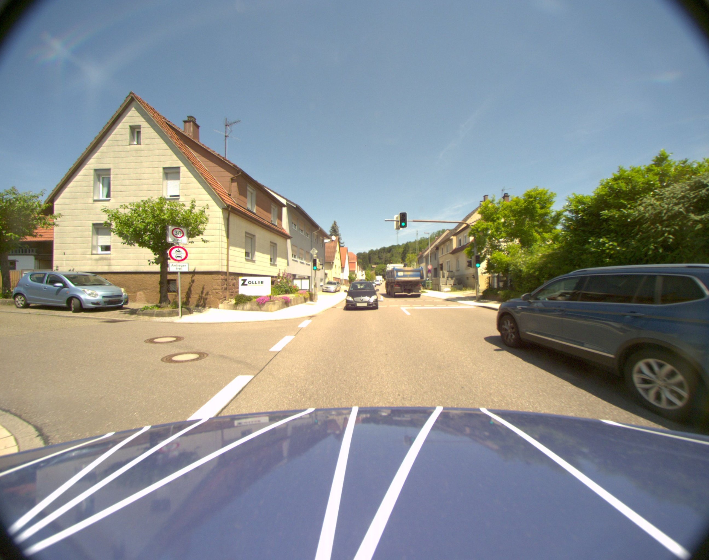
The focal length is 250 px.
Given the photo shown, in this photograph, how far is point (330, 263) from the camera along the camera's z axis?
4200 centimetres

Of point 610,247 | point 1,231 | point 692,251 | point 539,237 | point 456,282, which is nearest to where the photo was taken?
point 692,251

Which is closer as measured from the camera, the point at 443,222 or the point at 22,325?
the point at 22,325

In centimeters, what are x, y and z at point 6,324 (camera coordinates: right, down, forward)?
(-1043, 124, 743)

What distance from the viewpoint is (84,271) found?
12.4m

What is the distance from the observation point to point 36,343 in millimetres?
5710

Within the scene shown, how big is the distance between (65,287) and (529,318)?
1585 centimetres

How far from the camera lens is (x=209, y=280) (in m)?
11.8

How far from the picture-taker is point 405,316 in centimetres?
1116

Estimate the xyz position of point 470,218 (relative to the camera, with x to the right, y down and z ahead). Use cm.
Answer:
(1597, -903, 3476)

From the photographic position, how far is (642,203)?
7016 mm

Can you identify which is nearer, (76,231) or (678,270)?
(678,270)

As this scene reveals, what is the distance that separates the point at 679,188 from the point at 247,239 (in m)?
17.2

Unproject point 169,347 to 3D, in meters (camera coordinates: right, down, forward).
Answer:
(-4.51, 1.57, 6.01)

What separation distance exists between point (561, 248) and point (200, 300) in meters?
15.8

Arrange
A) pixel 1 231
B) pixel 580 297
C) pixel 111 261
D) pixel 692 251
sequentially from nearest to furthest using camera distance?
pixel 580 297 → pixel 692 251 → pixel 1 231 → pixel 111 261

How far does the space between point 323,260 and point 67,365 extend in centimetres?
2984

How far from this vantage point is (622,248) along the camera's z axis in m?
7.13

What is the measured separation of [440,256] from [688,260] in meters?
37.3

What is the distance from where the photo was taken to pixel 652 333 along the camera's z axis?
269 cm

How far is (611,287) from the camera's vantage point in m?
3.37

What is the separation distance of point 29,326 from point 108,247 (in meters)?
6.64

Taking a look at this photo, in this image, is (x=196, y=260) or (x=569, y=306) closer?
(x=569, y=306)
